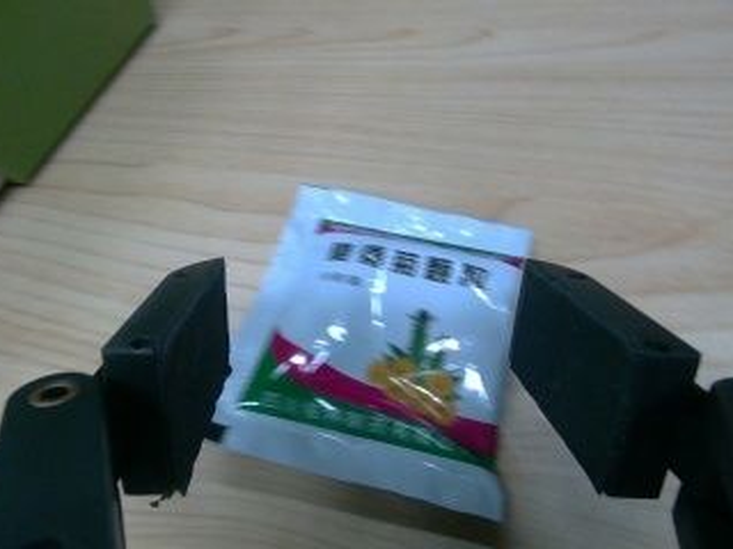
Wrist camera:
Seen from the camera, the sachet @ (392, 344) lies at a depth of 12 centimeters.
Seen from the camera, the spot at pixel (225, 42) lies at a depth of 23 centimeters.
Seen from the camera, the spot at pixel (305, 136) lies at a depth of 19 centimeters.
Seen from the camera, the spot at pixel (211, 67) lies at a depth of 22 centimeters.
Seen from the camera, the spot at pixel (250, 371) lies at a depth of 12 centimeters.
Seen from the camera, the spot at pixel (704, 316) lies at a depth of 13 centimeters.
